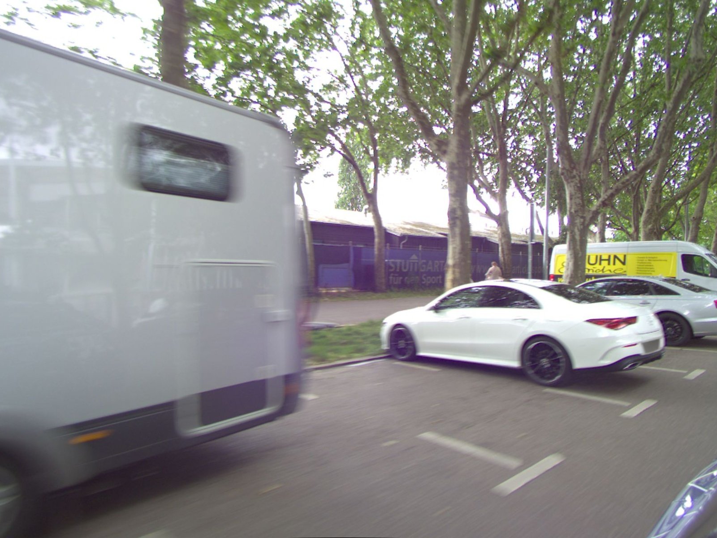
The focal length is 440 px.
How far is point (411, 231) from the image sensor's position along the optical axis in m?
28.0

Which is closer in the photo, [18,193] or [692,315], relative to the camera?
[18,193]

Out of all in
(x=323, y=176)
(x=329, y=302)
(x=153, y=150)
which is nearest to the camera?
(x=153, y=150)

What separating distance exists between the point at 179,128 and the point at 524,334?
522cm

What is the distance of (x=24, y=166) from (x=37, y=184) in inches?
4.2

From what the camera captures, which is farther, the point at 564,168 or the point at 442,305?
the point at 564,168

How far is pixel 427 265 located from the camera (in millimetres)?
23093

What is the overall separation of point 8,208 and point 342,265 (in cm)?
1719

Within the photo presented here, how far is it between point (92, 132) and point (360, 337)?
7585 millimetres

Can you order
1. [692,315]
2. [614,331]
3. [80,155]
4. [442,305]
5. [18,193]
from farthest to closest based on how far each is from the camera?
[692,315] → [442,305] → [614,331] → [80,155] → [18,193]

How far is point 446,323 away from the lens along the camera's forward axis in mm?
7427

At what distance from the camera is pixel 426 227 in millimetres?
31682

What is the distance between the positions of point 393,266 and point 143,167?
18812mm

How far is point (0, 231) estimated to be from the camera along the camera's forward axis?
2.25 m

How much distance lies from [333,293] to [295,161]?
14110 mm

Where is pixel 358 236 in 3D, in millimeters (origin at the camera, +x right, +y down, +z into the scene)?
(-8, -1834, 26684)

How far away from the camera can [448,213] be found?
11.4m

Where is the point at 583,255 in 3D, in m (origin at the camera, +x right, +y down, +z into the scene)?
(8.01, -0.45, 16.14)

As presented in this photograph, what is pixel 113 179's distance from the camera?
2.70 meters

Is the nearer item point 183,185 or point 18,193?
point 18,193

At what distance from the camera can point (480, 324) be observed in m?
6.90

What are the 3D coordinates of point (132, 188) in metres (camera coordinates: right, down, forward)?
(-1.44, -0.49, 2.78)

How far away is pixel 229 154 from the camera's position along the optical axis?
3382 mm
